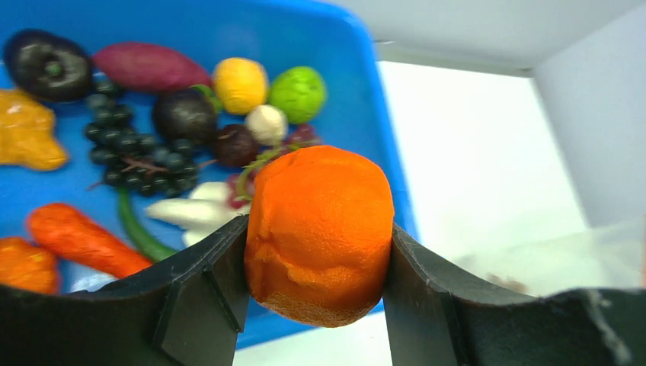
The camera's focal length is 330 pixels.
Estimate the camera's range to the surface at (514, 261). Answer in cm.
approx. 56.4 cm
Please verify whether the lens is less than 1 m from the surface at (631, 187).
yep
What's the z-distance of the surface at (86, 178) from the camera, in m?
approx. 0.304 m
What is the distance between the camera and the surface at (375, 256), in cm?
approx. 11.0 cm
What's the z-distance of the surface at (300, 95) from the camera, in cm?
approx. 37.3 cm
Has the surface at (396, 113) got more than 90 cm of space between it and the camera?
nope
